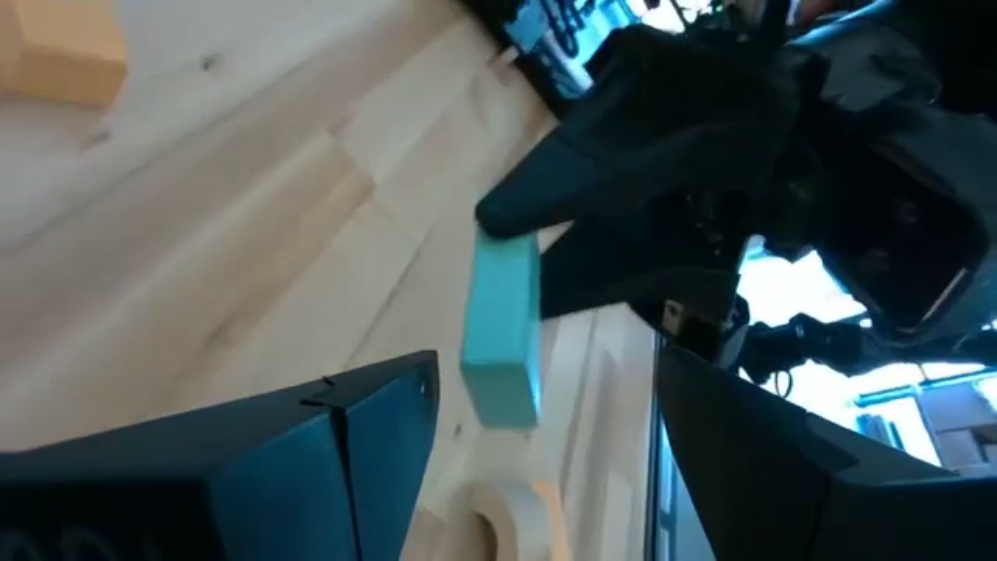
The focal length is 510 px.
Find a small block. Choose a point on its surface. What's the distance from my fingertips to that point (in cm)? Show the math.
Where the fingertips would meet: at (550, 374), depth ~ 11.0 cm
Small block: at (500, 351), depth ~ 11.4 cm
Ahead = object depth - fingertip depth = 11.4 - 11.0 = 0.4 cm
Right of the fingertips ~ -1.1 cm
Down from the fingertips ~ -0.4 cm
Distance = sqrt(ahead**2 + right**2 + down**2) = sqrt(0.4**2 + (-1.1)**2 + (-0.4)**2) = 1.2 cm
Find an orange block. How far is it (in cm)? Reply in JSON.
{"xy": [64, 49], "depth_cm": 17.8}
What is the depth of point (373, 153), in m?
0.321
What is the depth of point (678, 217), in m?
0.187
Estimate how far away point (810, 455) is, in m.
0.061
